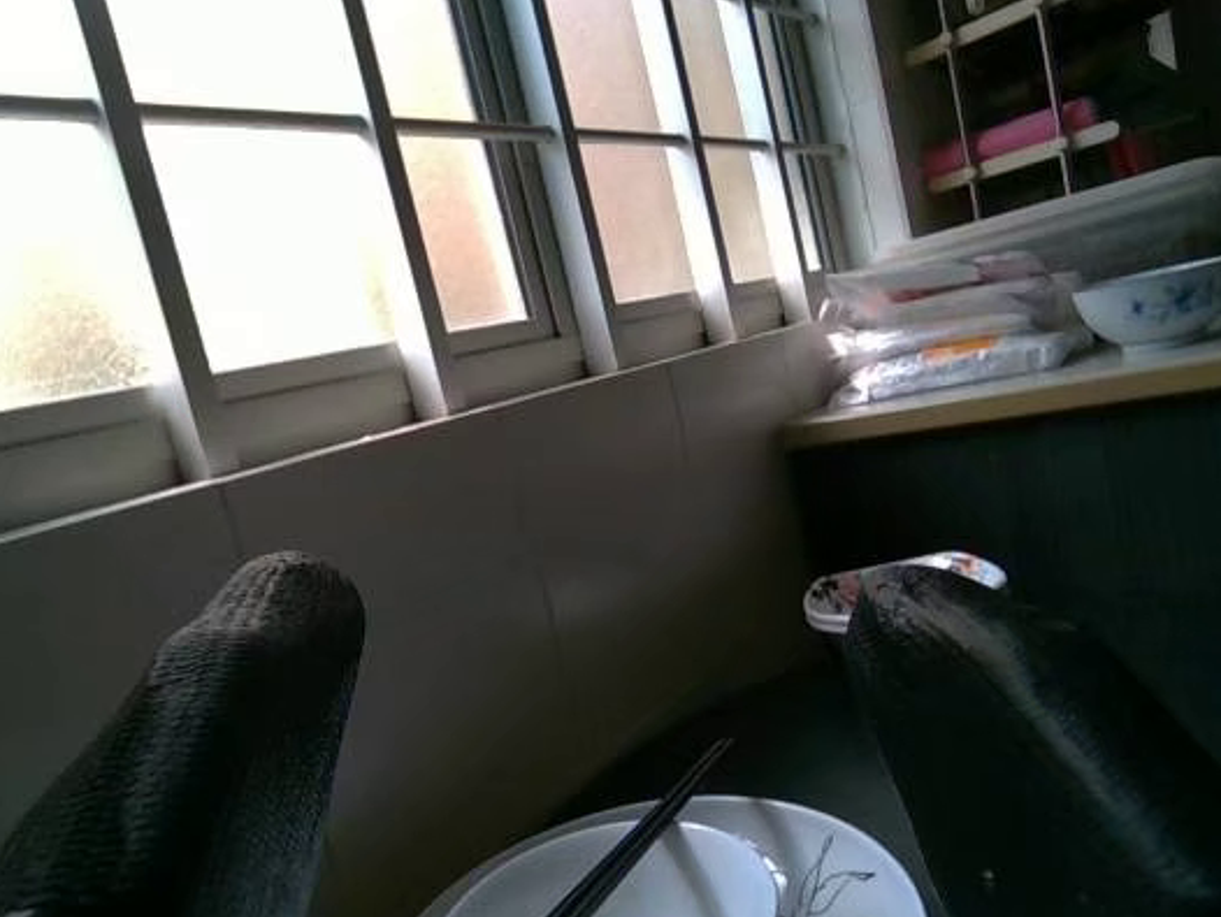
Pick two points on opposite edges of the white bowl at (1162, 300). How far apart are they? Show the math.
Physical size: about 6.0 cm
Opposite edges: (1156, 271), (1172, 344)
Size in the image = sqrt((1172 - 1156)^2 + (344 - 271)^2) = 75 px
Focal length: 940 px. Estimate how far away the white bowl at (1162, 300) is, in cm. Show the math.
Depth = focal length * physical size / size in the image = 940 * 6.0 / 75 = 75.2 cm
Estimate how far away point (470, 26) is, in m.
0.748
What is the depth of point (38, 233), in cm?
48.4
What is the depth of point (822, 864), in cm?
40.8
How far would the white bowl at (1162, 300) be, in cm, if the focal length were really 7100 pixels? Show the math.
Depth = focal length * physical size / size in the image = 7100 * 6.0 / 75 = 568.0 cm
